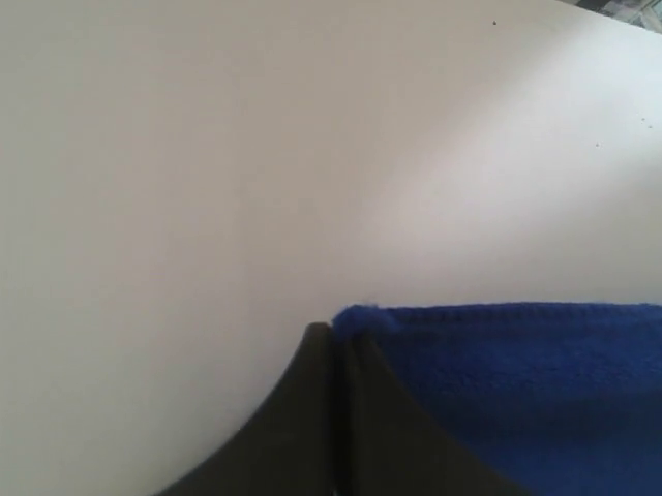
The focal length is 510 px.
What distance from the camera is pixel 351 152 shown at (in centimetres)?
23.6

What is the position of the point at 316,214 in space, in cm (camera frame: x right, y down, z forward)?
(-0.6, -0.4, 21.3)

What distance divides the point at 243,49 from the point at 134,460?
17.6 cm

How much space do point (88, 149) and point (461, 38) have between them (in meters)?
0.225

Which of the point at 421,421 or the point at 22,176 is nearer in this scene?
the point at 421,421

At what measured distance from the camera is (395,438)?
2.84 inches

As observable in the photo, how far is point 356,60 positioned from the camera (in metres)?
0.266

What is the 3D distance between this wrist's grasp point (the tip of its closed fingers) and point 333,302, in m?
0.079

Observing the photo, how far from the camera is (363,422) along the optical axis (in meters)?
0.076

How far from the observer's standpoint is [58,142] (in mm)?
184

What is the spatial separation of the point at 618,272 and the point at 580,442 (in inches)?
4.67

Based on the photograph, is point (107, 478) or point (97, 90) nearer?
point (107, 478)

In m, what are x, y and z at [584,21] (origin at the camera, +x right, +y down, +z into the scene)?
(0.190, -0.151, 0.381)

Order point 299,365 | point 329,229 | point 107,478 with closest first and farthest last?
point 299,365 → point 107,478 → point 329,229

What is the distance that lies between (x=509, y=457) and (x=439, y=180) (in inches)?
4.95

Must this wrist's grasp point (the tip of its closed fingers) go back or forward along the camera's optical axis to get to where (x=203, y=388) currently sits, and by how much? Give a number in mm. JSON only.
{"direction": "forward", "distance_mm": 47}

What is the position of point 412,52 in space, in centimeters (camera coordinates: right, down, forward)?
(4.6, -9.7, 28.6)

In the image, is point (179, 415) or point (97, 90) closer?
point (179, 415)

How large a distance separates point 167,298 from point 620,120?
1.021 ft

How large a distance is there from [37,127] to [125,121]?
3.0 cm

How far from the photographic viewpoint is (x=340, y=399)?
9.8 cm

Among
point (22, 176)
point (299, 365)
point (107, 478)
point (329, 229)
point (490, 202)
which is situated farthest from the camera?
point (490, 202)

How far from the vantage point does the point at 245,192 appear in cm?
20.4

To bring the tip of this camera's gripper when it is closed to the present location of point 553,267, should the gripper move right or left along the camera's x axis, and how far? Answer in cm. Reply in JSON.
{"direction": "right", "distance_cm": 11.0}

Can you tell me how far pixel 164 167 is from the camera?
19.6 cm

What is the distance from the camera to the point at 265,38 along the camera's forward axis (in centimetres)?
24.7

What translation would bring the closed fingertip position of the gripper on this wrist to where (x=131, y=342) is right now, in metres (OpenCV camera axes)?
(-0.065, 0.006, 0.044)
